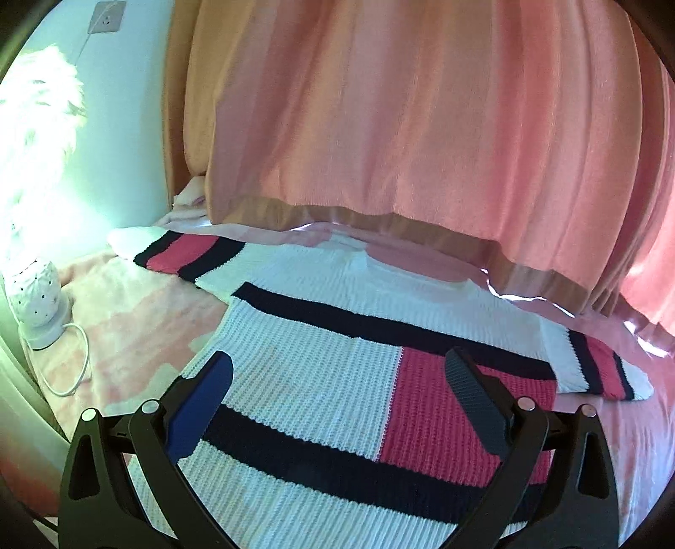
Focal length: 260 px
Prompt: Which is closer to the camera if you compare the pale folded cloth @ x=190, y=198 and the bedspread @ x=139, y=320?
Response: the bedspread

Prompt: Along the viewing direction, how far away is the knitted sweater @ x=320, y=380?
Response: 26.6 cm

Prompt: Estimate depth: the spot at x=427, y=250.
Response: 53.0 cm

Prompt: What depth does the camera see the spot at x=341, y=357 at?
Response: 29.6 cm

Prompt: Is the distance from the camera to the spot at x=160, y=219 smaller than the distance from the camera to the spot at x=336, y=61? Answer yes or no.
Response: no

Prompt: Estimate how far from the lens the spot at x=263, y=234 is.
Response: 53.2 cm

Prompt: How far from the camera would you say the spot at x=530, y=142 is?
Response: 31.3 cm

